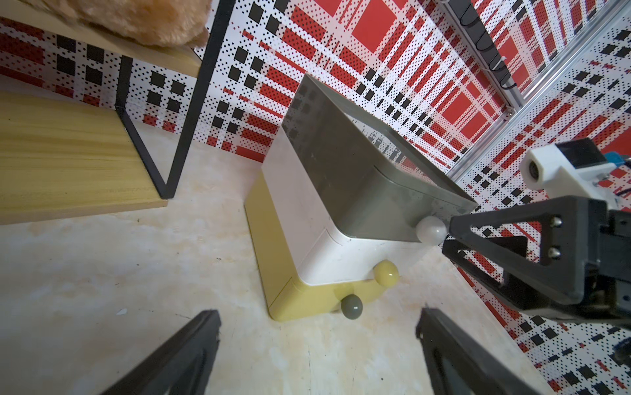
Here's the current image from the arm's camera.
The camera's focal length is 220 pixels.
Q: If the image is covered over from the bottom upward, is the brown plush animal hidden before the white knob?
(a) no
(b) yes
A: a
Q: With x set to the brown plush animal's center column, would img[:, :x] contain the white knob's center?
(a) yes
(b) no
A: b
Q: Which direction, right or left as seen in the image, should the white knob be nudged to get it closer to the brown plush animal?
(a) left
(b) right
A: a
Q: Suppose a laser rangefinder on the camera measures both. Which reflection returns sooner, the brown plush animal or the white knob?
(a) the white knob
(b) the brown plush animal
A: b
Q: Once the picture is rotated 180 degrees, which would have the smaller top-origin y pixel value, the white knob or the brown plush animal?
(a) the brown plush animal
(b) the white knob
A: b
